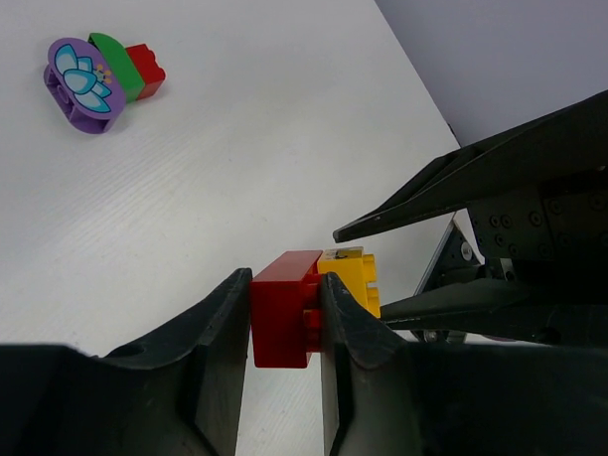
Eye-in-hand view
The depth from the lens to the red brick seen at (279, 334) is 130 millimetres.
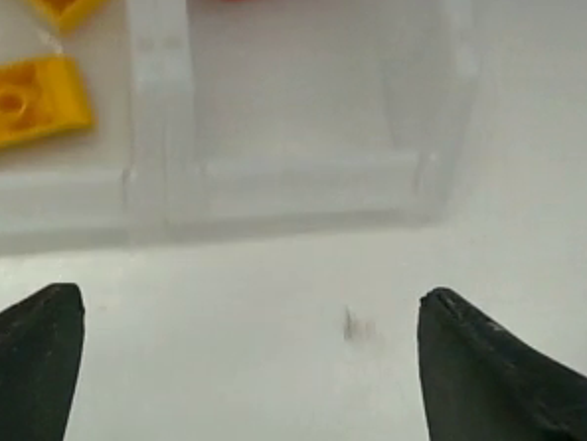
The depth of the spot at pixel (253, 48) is 359 millimetres.
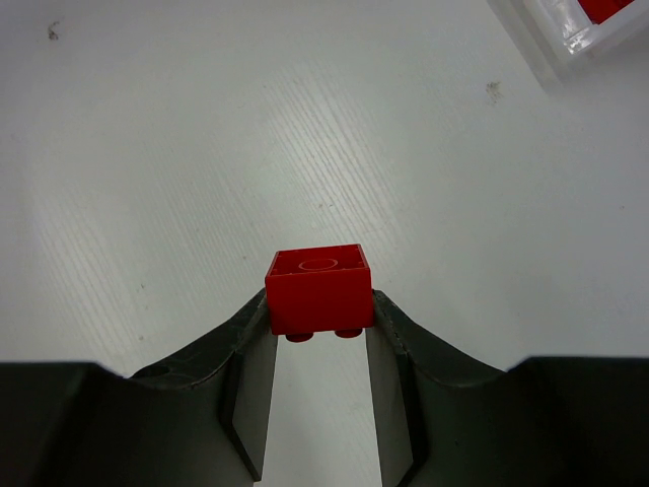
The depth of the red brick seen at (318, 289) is 119 millimetres.
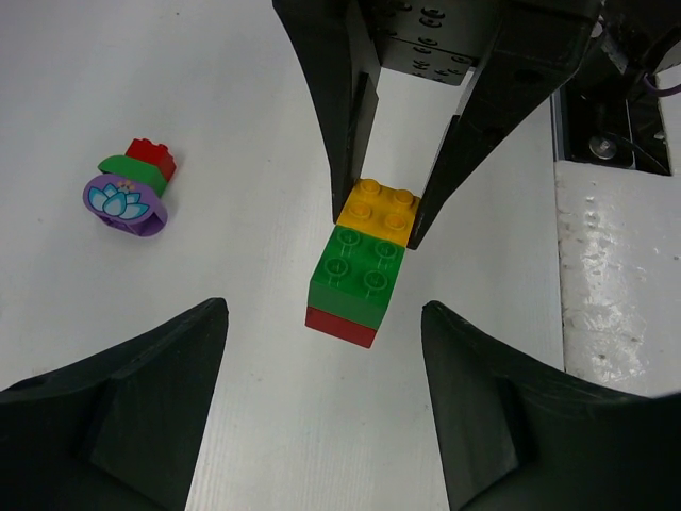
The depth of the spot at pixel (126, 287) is 356 millimetres.
